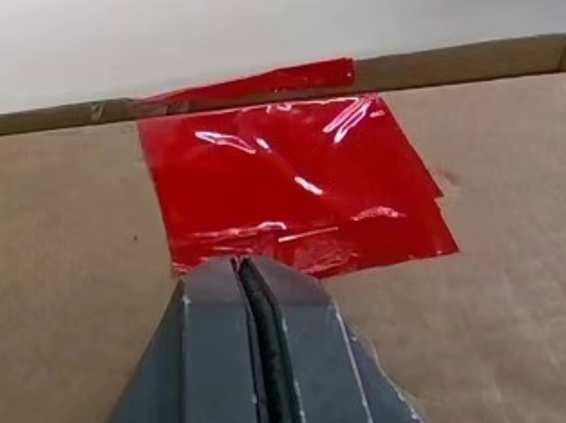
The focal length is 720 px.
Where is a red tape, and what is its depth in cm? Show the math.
Position in the image: (295, 178)
Edges: (160, 207), (429, 173)
Size in pixels = sqrt((429 - 160)^2 + (207 - 173)^2) = 271 px
Actual size ≈ 4.6 cm
Depth = focal length * actual size / size in pixels = 720 * 4.6 / 271 = 12.2 cm
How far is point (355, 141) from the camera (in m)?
0.126
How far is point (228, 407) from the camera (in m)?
0.063
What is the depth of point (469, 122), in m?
0.130
